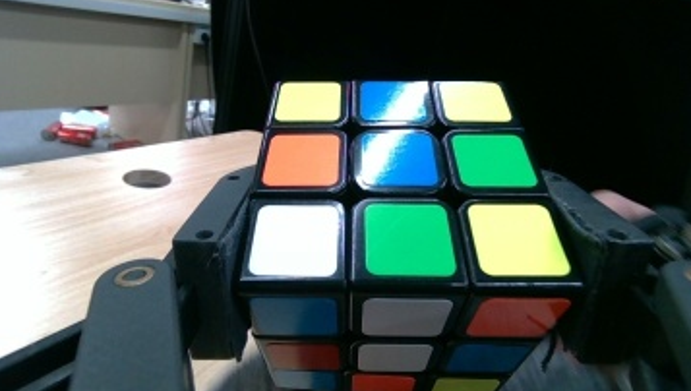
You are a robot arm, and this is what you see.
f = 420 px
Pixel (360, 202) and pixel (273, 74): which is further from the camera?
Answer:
pixel (273, 74)
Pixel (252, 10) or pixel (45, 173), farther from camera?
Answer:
pixel (252, 10)
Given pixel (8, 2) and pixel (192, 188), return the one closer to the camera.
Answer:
pixel (192, 188)
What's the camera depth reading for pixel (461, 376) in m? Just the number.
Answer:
0.102
